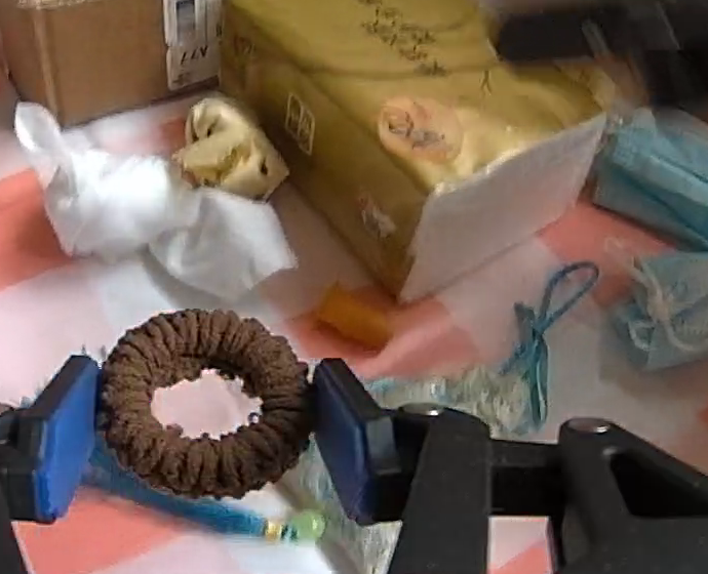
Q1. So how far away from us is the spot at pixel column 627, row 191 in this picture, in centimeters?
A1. 31.7 centimeters

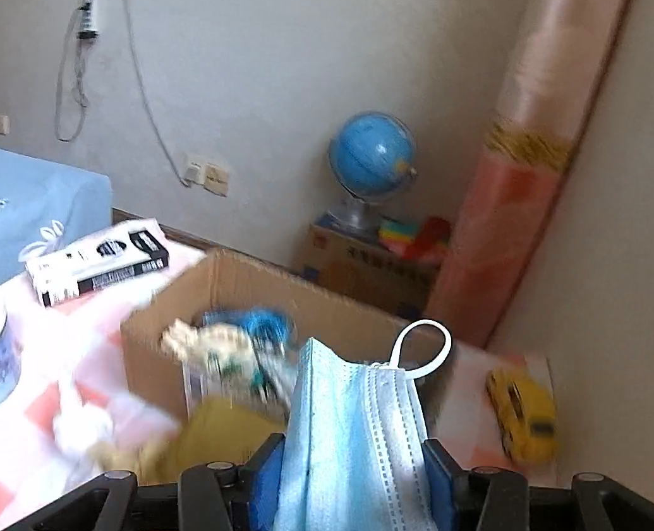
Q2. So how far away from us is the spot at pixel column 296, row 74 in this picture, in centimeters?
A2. 123.8 centimeters

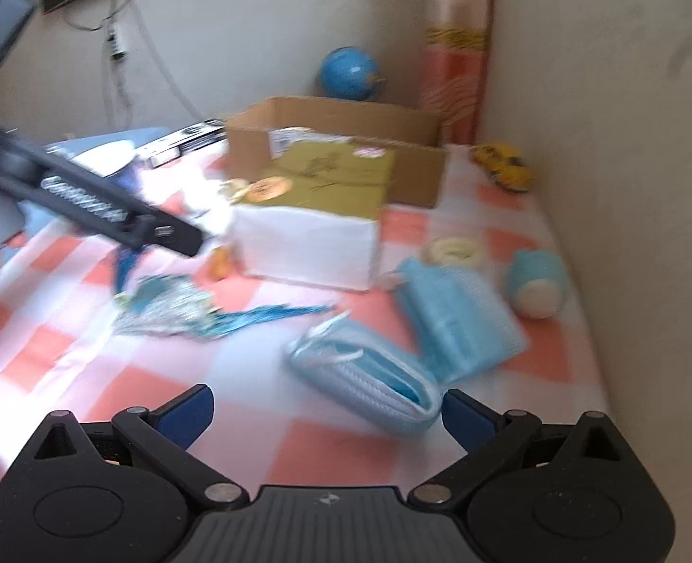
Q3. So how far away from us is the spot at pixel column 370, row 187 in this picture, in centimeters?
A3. 23.8 centimeters

